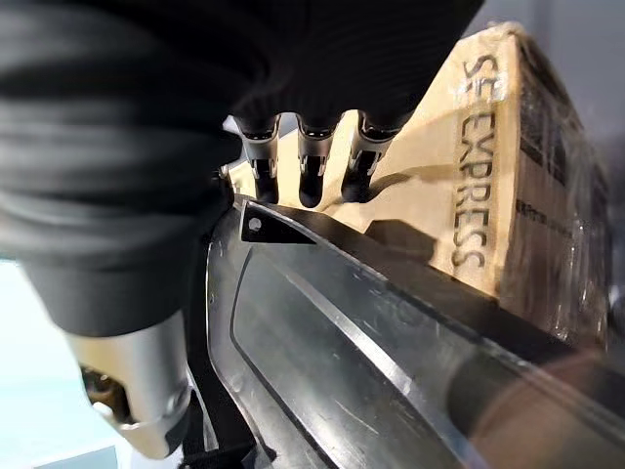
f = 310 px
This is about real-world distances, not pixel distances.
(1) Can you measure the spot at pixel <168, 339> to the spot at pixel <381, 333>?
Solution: Roughly 7.0cm.
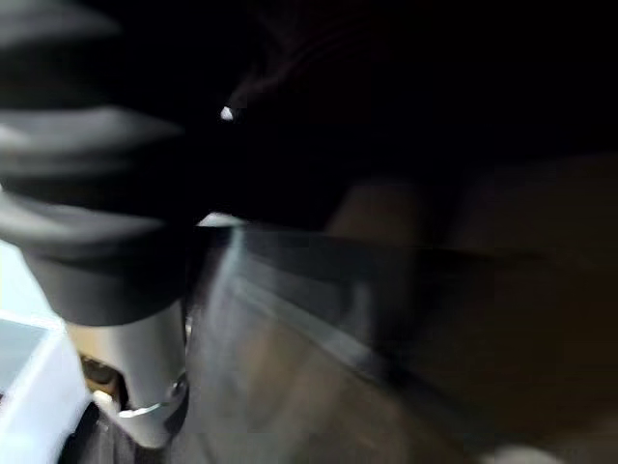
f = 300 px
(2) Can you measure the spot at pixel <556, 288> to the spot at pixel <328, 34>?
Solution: Roughly 7.3cm.
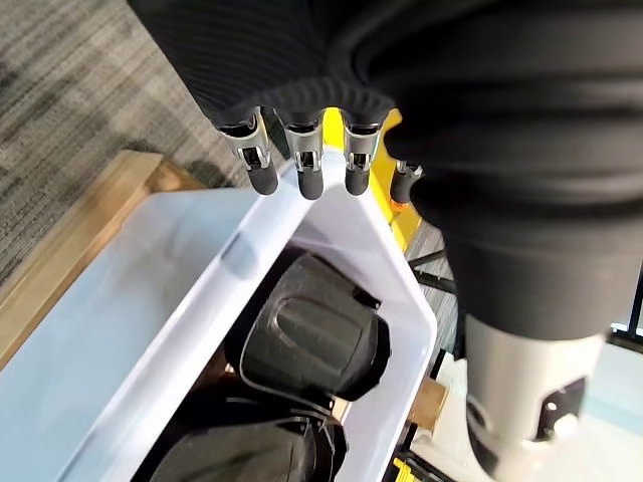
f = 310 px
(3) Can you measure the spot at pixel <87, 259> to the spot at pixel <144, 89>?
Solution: Roughly 36.0cm.
